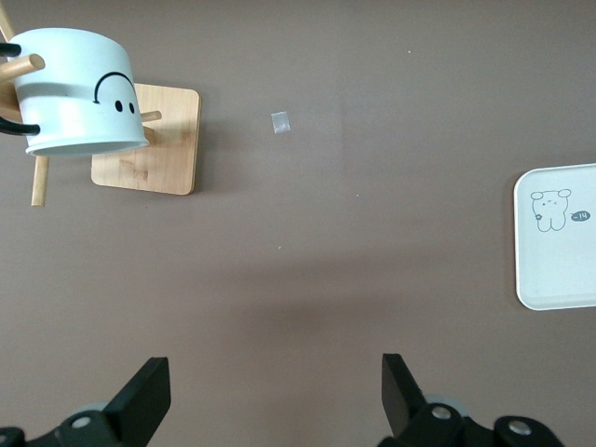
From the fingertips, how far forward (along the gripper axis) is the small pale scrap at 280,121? 0.402 metres more.
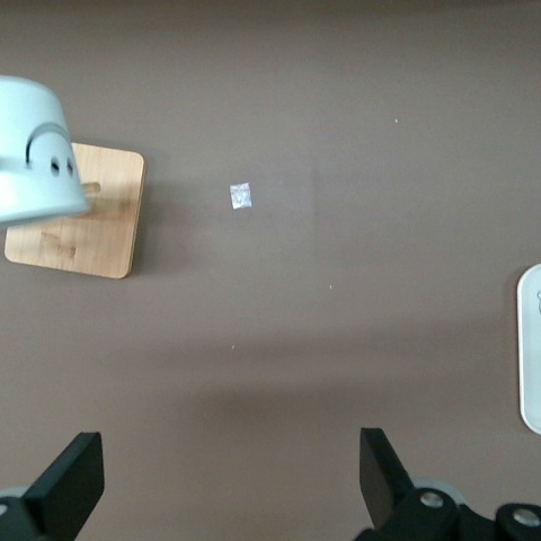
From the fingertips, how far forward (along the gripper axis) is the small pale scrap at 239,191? 0.401 metres more.
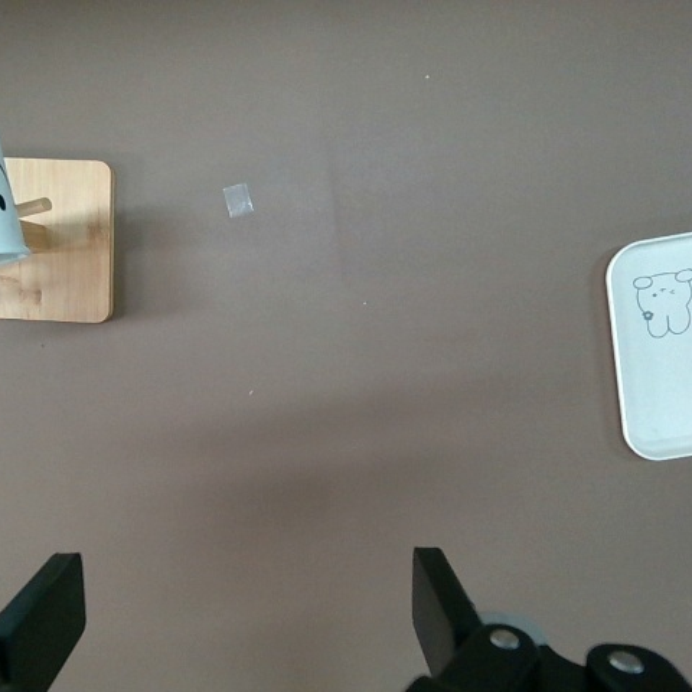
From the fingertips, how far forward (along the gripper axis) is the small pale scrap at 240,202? 0.405 metres more.
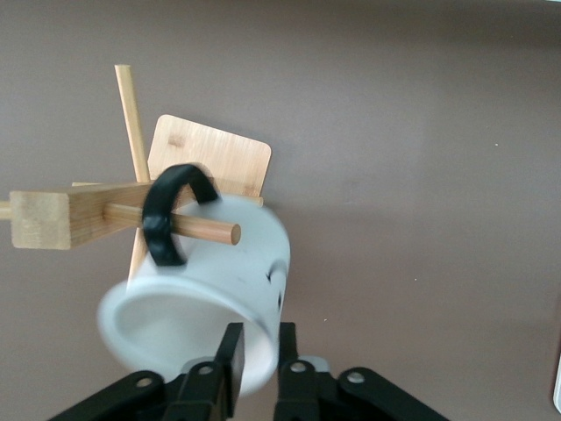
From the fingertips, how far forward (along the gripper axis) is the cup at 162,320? 0.014 metres more.
